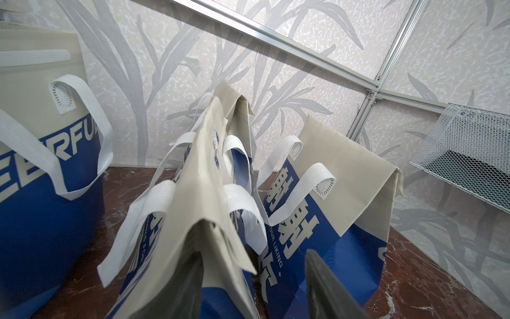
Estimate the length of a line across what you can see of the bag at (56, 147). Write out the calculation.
True size: about 26.4 cm
Edges: (56, 31), (56, 290)
Size in pixels = 290 - 31 = 259 px
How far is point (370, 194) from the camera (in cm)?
16.5
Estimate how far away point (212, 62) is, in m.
0.478
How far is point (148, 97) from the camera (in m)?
0.453
